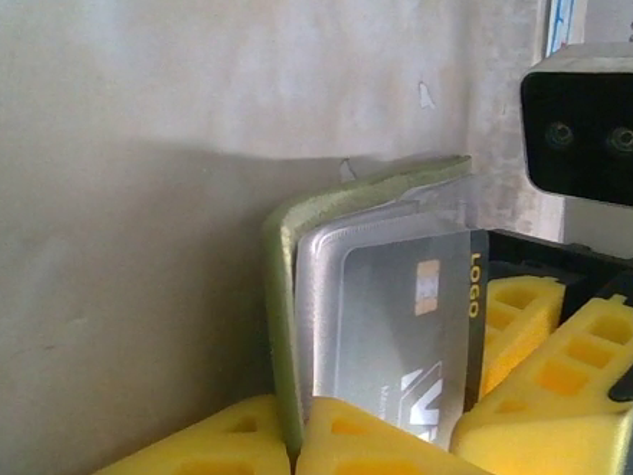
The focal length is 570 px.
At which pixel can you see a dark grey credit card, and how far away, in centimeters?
(406,327), 10.7 centimeters

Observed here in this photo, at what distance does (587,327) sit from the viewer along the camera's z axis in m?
0.148

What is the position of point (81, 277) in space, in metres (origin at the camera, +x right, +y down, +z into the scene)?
(-0.028, 0.005, 0.066)

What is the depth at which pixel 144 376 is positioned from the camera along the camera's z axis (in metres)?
0.078

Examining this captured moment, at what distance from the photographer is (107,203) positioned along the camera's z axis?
68mm

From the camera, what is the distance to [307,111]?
0.107m

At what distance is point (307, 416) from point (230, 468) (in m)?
0.016

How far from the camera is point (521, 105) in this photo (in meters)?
0.175

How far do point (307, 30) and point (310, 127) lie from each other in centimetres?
1.8

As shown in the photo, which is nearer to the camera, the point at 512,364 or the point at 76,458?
the point at 76,458

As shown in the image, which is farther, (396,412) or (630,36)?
(630,36)

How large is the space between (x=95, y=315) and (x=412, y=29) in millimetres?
115

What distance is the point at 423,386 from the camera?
117 mm

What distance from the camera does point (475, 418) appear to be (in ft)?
0.424

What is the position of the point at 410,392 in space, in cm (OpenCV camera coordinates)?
(1.8, 3.0, 11.2)

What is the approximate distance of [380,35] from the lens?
0.131 metres

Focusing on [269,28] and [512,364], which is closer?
[269,28]

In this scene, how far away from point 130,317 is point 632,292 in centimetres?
13.8
